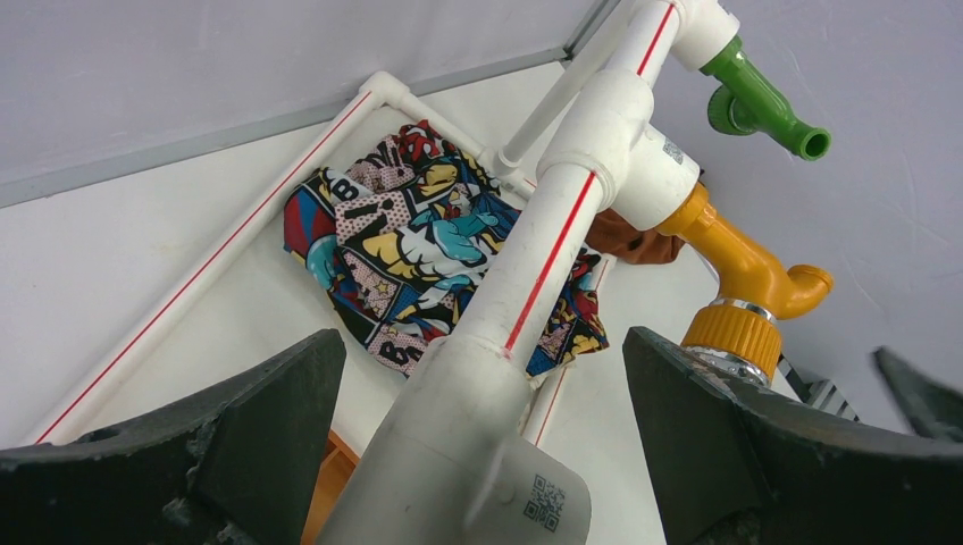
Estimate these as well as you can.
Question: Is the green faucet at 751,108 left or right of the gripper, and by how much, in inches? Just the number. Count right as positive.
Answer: 6.8

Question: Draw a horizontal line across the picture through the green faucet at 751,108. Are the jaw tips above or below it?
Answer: below

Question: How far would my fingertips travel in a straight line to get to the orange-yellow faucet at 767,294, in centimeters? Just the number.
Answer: 14.7

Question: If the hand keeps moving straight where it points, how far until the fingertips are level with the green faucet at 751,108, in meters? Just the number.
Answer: 0.200

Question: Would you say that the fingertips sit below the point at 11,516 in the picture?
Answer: no

